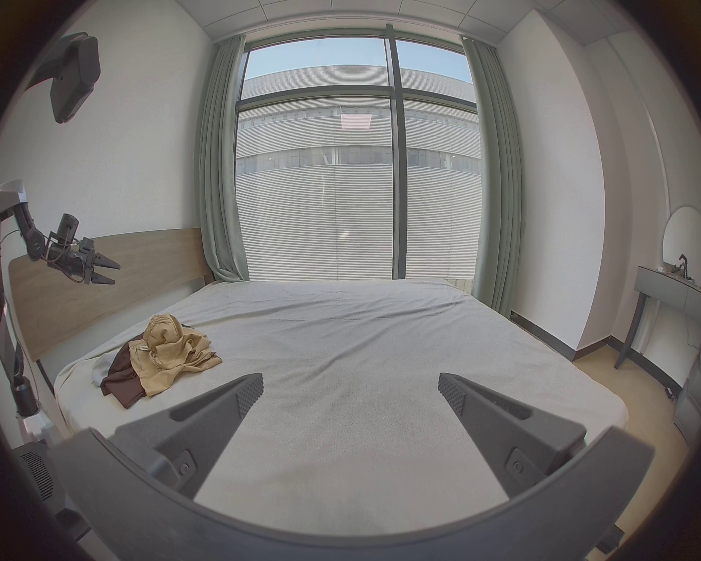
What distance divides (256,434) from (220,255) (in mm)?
1451

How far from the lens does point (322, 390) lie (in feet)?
1.437

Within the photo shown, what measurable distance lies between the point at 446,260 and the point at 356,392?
1.406 meters

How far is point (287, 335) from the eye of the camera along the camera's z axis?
0.692m

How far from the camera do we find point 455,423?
0.306 m

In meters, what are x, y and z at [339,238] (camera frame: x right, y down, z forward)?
(-0.093, -0.352, 1.565)

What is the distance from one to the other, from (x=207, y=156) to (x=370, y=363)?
5.953 ft

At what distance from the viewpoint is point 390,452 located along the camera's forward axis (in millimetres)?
271

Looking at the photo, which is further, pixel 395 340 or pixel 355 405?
pixel 395 340

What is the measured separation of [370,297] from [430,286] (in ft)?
1.628

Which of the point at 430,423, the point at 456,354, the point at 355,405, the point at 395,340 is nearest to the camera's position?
the point at 430,423

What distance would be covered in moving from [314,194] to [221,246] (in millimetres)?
869

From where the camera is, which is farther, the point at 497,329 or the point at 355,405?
the point at 497,329

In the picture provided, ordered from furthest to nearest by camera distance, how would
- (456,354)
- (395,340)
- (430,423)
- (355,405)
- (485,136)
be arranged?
(485,136) → (395,340) → (456,354) → (355,405) → (430,423)

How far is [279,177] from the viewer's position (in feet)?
4.665

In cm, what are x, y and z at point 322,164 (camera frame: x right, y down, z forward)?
(-23.4, -95.8, 141.1)

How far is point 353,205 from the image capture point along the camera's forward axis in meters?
1.502

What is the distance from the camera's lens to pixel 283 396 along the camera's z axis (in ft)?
1.358

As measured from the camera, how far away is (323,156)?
139.2 centimetres

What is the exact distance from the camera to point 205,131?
1053mm

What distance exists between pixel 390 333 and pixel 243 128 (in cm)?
202.3

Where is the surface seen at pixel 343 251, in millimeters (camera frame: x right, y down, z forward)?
(-63, -245, 1589)

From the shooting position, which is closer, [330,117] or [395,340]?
[395,340]
